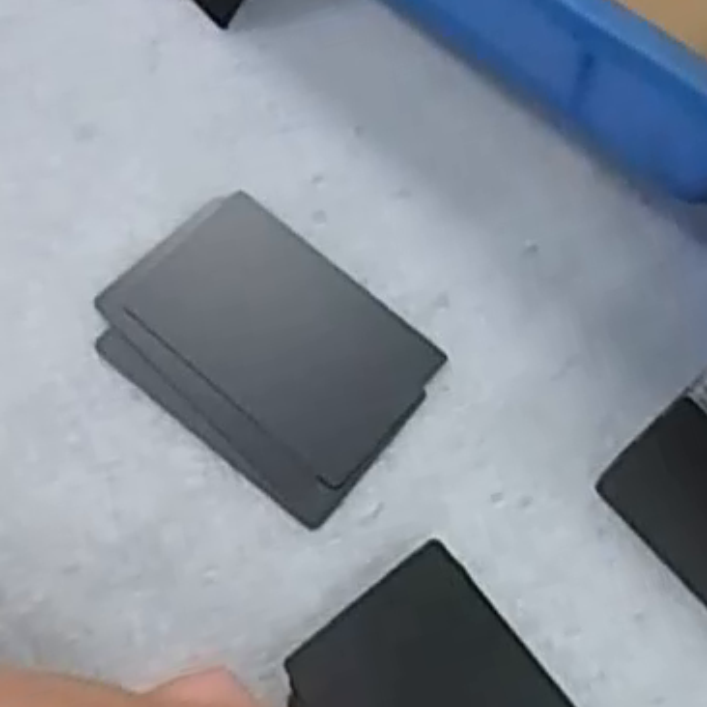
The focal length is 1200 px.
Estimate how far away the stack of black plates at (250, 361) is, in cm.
35.5
